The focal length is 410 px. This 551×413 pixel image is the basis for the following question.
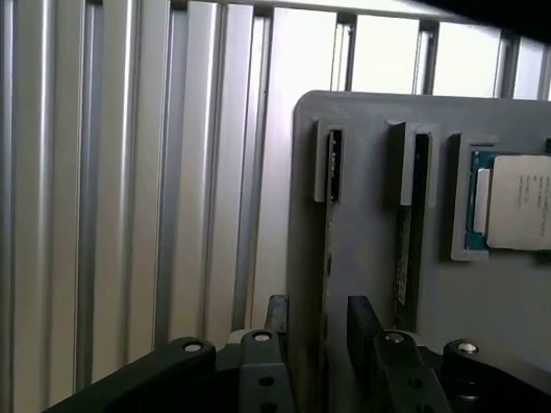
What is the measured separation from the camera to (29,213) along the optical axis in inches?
8.06

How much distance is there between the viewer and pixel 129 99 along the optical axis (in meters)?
0.199

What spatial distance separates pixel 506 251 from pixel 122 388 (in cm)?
18.2

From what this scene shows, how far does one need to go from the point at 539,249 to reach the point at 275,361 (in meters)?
0.147

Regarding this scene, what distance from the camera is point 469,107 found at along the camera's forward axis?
0.190 meters

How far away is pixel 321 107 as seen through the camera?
0.193 meters

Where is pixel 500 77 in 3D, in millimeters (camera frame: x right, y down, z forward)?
(110, -63, 195)

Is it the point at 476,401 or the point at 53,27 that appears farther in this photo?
the point at 53,27

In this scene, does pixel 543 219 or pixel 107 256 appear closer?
pixel 543 219

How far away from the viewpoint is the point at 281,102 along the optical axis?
0.197 meters

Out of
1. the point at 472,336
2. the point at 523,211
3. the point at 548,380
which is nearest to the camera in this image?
the point at 548,380

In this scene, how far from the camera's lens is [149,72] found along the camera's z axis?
0.197 metres

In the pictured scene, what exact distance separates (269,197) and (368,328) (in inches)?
3.55

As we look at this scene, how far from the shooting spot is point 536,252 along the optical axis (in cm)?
19.6

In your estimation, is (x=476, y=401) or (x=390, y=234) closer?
(x=476, y=401)

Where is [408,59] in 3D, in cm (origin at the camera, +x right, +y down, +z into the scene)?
(6.4, -7.0, 19.3)

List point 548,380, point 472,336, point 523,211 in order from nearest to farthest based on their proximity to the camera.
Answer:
point 548,380, point 523,211, point 472,336

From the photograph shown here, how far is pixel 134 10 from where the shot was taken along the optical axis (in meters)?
0.194

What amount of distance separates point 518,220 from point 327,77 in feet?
0.358

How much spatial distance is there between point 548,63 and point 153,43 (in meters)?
0.191

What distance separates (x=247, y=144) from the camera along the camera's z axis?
0.201 metres

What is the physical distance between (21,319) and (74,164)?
0.084m

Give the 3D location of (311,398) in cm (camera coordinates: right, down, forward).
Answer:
(1.8, 9.6, 20.5)
